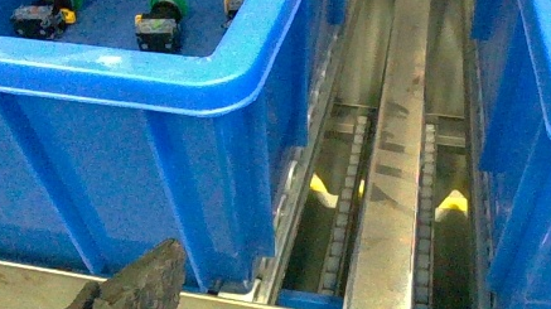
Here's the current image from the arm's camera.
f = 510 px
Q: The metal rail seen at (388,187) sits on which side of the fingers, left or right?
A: Right for the metal rail seen at (388,187).
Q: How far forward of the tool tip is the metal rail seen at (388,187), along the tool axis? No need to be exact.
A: 21 centimetres ahead.
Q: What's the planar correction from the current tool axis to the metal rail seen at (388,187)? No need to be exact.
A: You'd move 2 centimetres right and 12 centimetres down.
